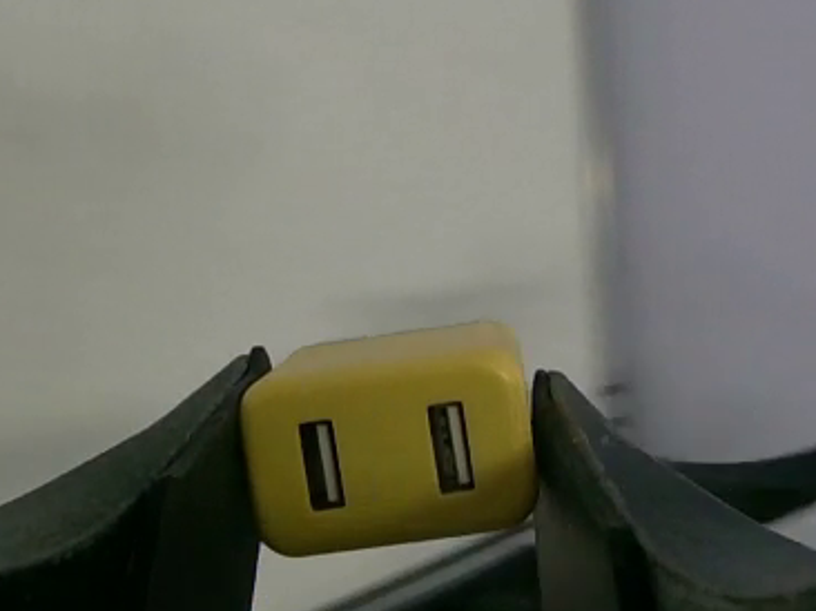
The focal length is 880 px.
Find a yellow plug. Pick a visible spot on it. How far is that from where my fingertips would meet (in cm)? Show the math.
Where the fingertips would meet: at (405, 383), depth: about 14.9 cm
Yellow plug: at (386, 440), depth: about 11.7 cm
Ahead = object depth - fingertip depth = 11.7 - 14.9 = -3.2 cm
Right of the fingertips: about -0.1 cm
Down from the fingertips: about 0.4 cm
Straight-line distance = sqrt(ahead^2 + right^2 + down^2) = sqrt((-3.2)^2 + (-0.1)^2 + 0.4^2) = 3.2 cm
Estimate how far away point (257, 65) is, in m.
0.47
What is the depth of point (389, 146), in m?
0.54
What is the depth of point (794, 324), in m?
0.71
